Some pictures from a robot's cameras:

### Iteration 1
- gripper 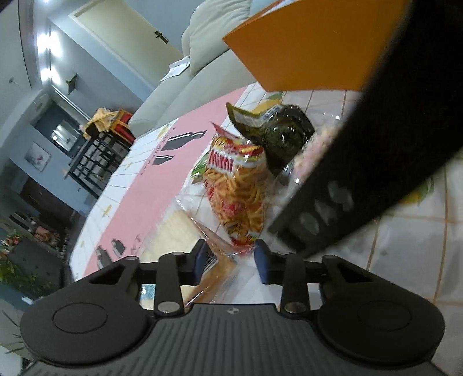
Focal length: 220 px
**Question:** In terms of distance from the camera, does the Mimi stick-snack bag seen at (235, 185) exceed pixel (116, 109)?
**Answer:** no

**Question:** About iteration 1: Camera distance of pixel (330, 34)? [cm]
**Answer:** 15.4 centimeters

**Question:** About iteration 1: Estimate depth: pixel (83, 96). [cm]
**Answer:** 271.4 centimeters


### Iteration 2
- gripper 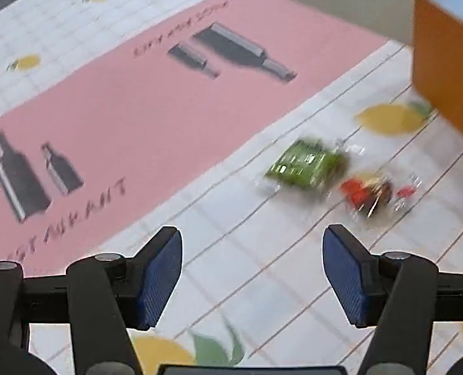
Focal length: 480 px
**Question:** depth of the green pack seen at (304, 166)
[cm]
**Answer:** 40.2 centimeters

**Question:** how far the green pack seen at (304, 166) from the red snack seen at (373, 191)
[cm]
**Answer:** 6.4 centimeters

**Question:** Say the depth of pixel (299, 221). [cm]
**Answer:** 40.3 centimeters

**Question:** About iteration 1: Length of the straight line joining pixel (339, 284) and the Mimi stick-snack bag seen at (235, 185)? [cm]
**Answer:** 10.1 centimeters

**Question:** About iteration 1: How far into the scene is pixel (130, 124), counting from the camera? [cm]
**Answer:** 104.6 centimeters

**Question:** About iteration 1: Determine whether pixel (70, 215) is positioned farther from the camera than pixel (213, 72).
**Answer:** yes

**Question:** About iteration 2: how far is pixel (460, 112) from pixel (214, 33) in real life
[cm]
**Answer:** 35.3 centimeters

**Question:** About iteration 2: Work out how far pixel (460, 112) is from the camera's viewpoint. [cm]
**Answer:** 41.1 centimeters

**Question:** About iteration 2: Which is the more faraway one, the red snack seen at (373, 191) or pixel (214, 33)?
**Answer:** pixel (214, 33)

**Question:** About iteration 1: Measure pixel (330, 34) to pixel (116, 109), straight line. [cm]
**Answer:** 328.4 centimeters

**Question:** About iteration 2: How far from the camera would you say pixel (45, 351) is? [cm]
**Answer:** 36.4 centimeters

